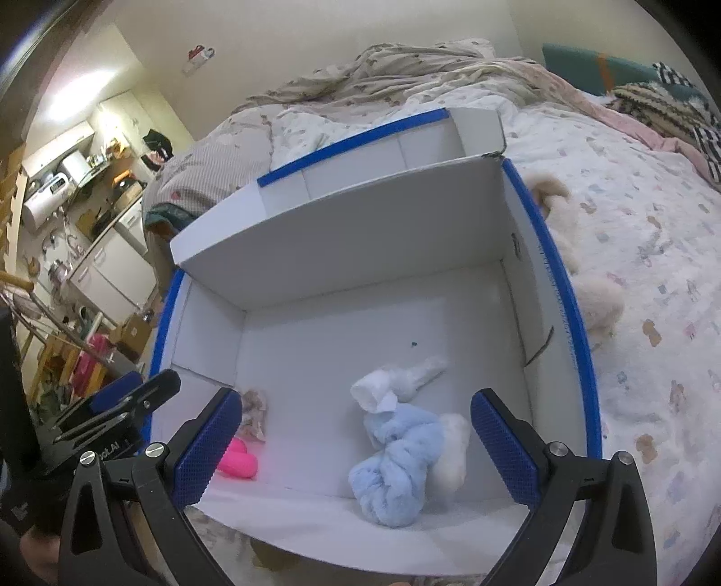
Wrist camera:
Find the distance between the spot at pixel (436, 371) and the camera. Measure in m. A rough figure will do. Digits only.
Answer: 0.23
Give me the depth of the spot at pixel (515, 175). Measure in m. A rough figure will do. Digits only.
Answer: 0.14
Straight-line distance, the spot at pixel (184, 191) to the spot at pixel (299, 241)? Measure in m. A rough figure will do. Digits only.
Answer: 0.45
